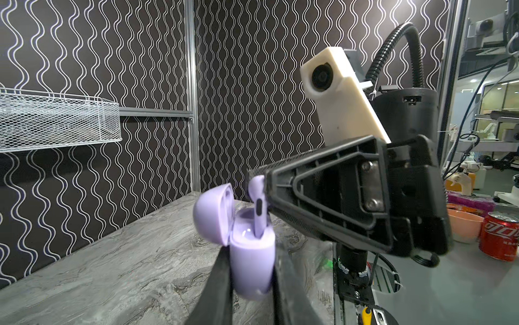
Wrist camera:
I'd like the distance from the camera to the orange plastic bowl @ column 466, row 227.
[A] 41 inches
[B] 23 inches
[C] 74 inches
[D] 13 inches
B
